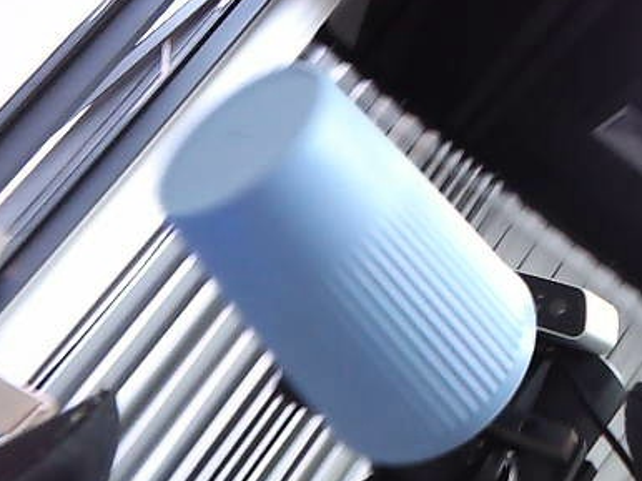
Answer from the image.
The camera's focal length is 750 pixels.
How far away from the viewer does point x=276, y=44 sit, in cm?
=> 345.0 centimetres
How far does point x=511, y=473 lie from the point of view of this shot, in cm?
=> 38.2 centimetres
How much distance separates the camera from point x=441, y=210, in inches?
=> 11.2 inches
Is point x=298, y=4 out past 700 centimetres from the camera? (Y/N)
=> N
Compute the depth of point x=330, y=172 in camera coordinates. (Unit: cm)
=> 25.8 centimetres
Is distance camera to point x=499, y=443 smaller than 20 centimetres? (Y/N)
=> N
